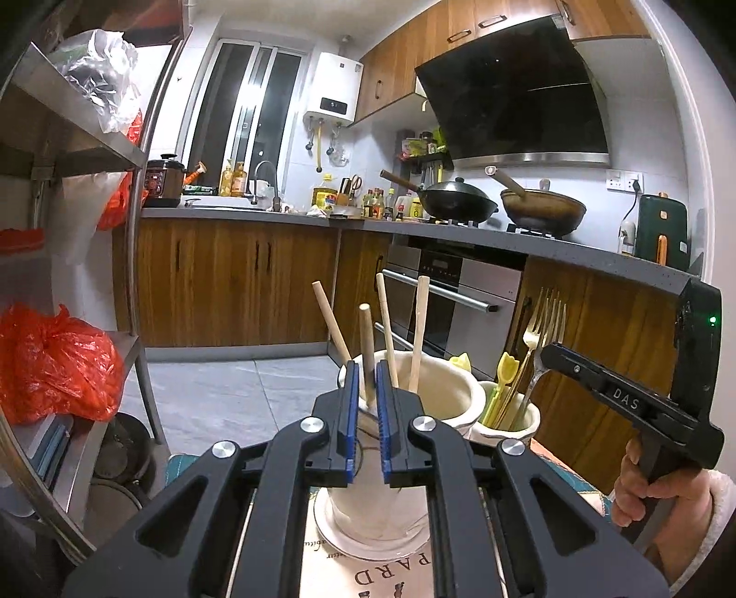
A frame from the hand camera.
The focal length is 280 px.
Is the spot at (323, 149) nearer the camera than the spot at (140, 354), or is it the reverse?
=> The spot at (140, 354)
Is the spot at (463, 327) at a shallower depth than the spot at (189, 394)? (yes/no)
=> Yes
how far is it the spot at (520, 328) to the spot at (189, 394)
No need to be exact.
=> 1270 millimetres
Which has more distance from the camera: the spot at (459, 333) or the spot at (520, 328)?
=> The spot at (459, 333)
